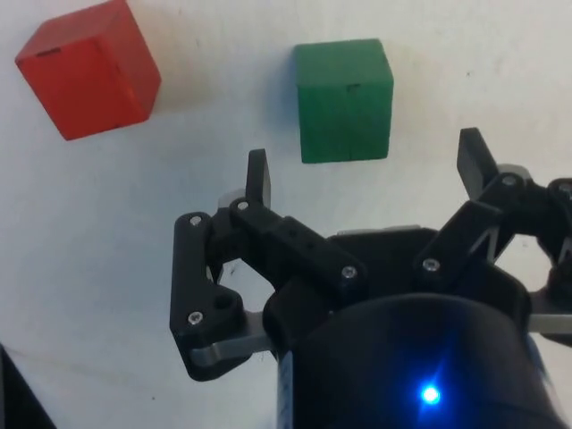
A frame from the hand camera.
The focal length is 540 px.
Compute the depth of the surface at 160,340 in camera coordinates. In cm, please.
49.9 cm
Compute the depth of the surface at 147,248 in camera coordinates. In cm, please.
42.0 cm
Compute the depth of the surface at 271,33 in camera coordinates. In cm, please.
30.7 cm
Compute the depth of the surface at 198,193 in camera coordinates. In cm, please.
38.4 cm
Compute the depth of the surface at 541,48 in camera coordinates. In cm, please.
31.5 cm
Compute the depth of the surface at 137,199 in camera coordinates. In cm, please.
38.7 cm
